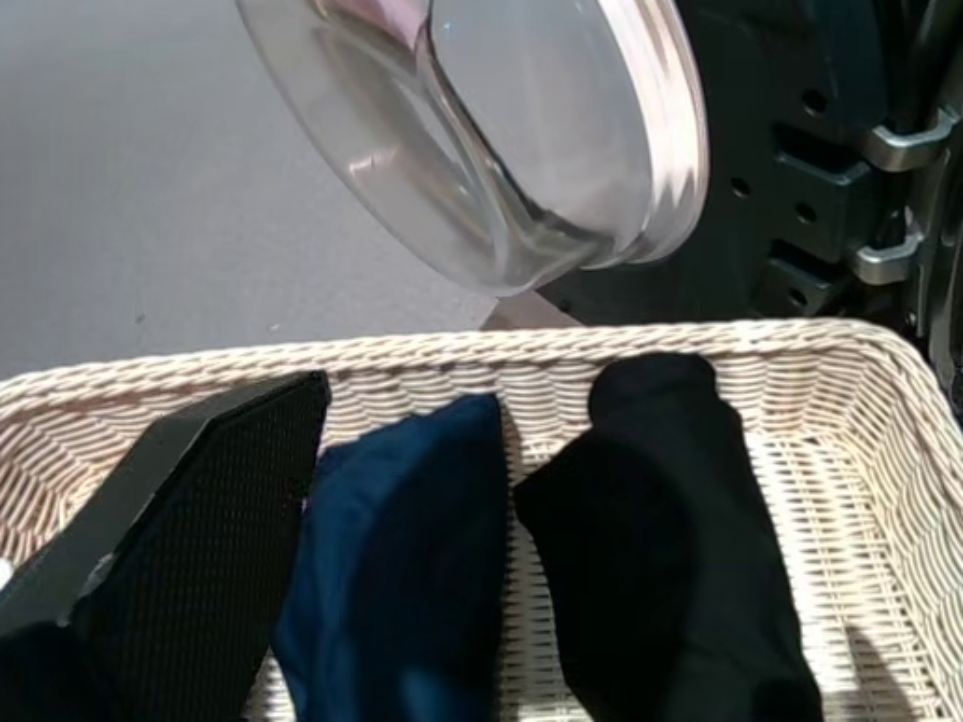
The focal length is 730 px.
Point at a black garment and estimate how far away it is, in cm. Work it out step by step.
Location: (648, 523)
Endpoints: (557, 615), (779, 551)
Size in pixels = √((779 - 557)² + (615 - 551)²) = 231 px
Real size ≈ 9.2 cm
Distance = focal length × real size / size in pixels = 730 × 9.2 / 231 = 29.1 cm
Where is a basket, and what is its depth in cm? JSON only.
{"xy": [943, 674], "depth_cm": 28.0}
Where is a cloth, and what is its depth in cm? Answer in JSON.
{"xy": [387, 635], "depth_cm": 26.7}
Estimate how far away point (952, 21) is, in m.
0.237
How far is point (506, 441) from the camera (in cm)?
35.5
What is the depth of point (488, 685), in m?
0.284
